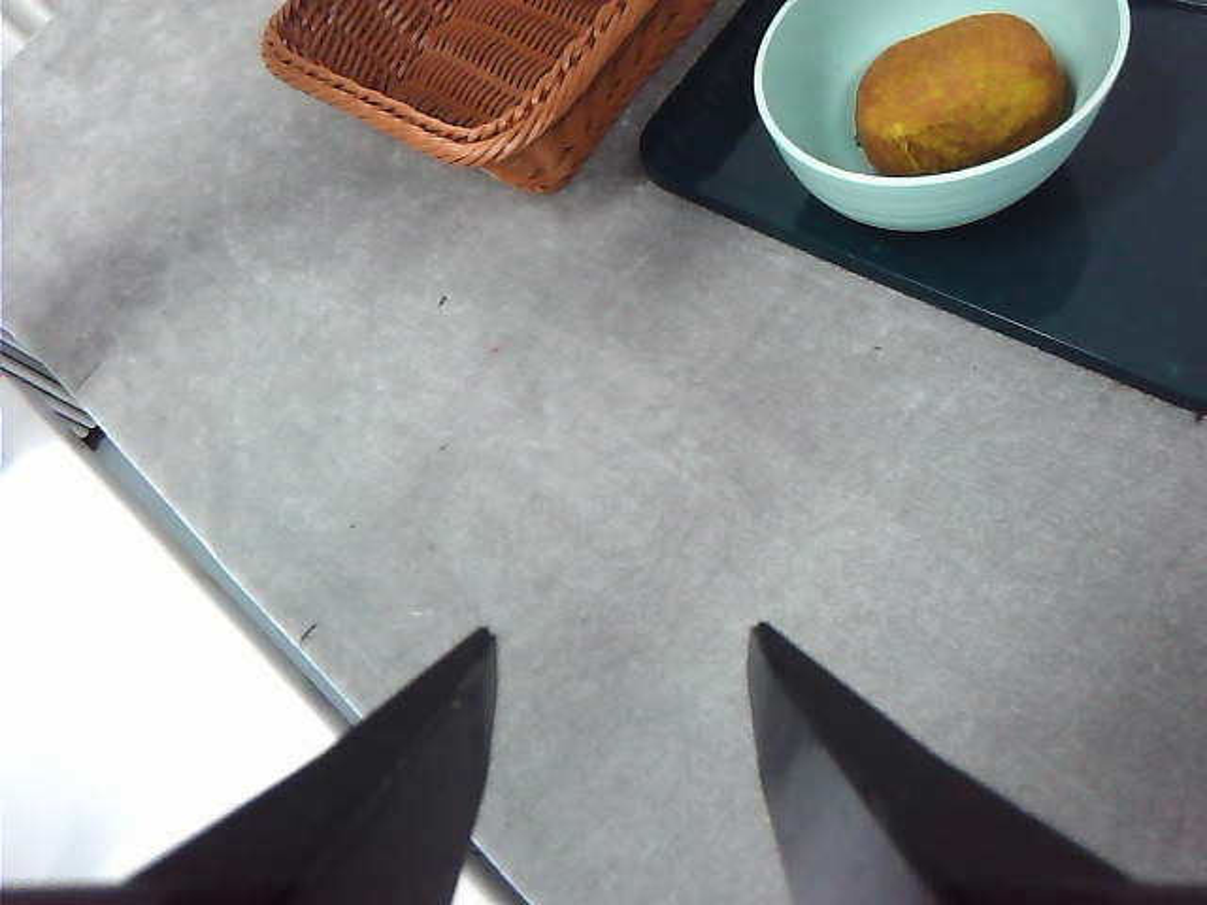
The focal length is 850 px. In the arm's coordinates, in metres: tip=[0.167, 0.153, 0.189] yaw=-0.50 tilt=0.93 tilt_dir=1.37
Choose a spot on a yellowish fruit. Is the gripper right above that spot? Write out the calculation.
Yellowish fruit: pixel (960, 91)
Going straight down, the gripper lands at: (813, 797)
Offset right in the picture ≈ 0.080 m
Offset up in the picture ≈ 0.215 m
Picture right, in the arm's axes = (cos(yaw), sin(yaw)) = (cos(-0.50), sin(-0.50)) = (0.878, -0.479)
Picture up, in the arm's axes = (-sin(yaw), cos(yaw)) = (0.479, 0.878)
Move = offset right × picture right + offset up × picture up = 0.080 × (0.878, -0.479) + 0.215 × (0.479, 0.878) = (0.173, 0.150) m
New position = tip + move = (0.167, 0.153) + (0.173, 0.150) = (0.340, 0.303) m
Length of the move = √(0.173² + 0.150²) = 0.229 m
Lined up (within 0.02 m)? 0.229 ≥ 0.02, so no
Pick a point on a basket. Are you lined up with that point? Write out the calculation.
Basket: pixel (474, 78)
Going straight down, the gripper lands at: (813, 797)
Offset right in the picture ≈ -0.135 m
Offset up in the picture ≈ 0.348 m
Picture right, in the arm's axes = (cos(yaw), sin(yaw)) = (cos(-0.50), sin(-0.50)) = (0.878, -0.479)
Picture up, in the arm's axes = (-sin(yaw), cos(yaw)) = (0.479, 0.878)
Move = offset right × picture right + offset up × picture up = -0.135 × (0.878, -0.479) + 0.348 × (0.479, 0.878) = (0.048, 0.370) m
New position = tip + move = (0.167, 0.153) + (0.048, 0.370) = (0.215, 0.523) m
Length of the move = √(0.048² + 0.370²) = 0.373 m
Lined up (within 0.02 m)? 0.373 ≥ 0.02, so no
